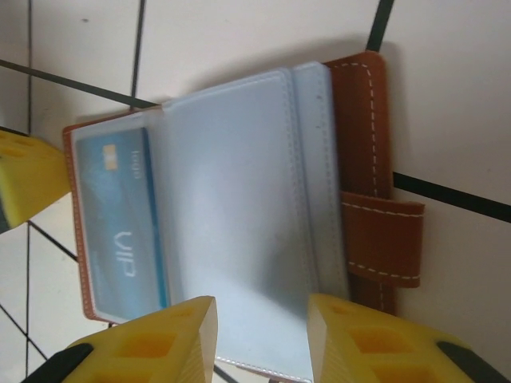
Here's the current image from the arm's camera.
Q: Find the left/right offset of the blue credit card at <126, 270> relative to the tips of the gripper.
A: 6.0 centimetres left
Q: How far is the blue credit card at <126, 270> in front of your fingers, counting only the gripper's forward direction?
A: approximately 4.3 centimetres
